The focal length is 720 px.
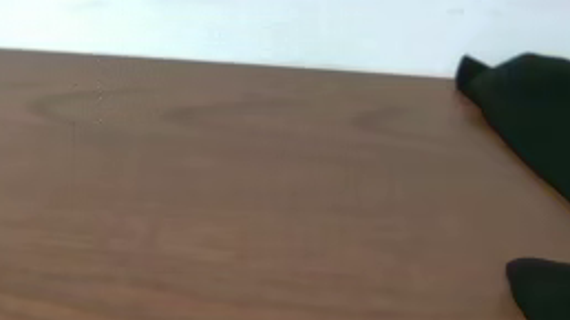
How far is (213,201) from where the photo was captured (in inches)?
16.70

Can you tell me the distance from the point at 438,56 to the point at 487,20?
0.043 metres

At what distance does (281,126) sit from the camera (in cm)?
51.3

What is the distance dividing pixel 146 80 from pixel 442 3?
0.234m

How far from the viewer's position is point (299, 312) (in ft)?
1.128

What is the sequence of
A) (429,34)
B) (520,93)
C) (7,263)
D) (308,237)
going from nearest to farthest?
(7,263) < (308,237) < (520,93) < (429,34)

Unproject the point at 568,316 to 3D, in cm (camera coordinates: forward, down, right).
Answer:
(34.2, 7.5, 13.3)

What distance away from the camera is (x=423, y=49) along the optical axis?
0.583 m

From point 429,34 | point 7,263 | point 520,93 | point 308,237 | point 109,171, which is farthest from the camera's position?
point 429,34

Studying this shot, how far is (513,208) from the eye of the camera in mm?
435

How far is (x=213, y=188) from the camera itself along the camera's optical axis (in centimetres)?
43.7

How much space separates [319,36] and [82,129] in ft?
0.670

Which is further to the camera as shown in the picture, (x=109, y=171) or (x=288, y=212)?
(x=109, y=171)

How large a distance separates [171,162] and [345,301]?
16.6 cm

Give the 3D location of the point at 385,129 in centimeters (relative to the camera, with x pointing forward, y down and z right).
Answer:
(51.7, -2.0, 6.9)

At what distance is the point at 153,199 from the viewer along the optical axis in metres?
0.424

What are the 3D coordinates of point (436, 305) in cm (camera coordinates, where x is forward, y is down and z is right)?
(35.4, 7.2, 7.4)

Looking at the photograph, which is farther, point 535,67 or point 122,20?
point 122,20

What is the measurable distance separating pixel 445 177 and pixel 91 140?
0.234 meters

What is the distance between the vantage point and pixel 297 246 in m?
0.391

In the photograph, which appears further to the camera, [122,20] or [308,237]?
[122,20]

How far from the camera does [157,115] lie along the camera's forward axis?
0.520 metres

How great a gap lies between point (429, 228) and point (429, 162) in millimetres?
77
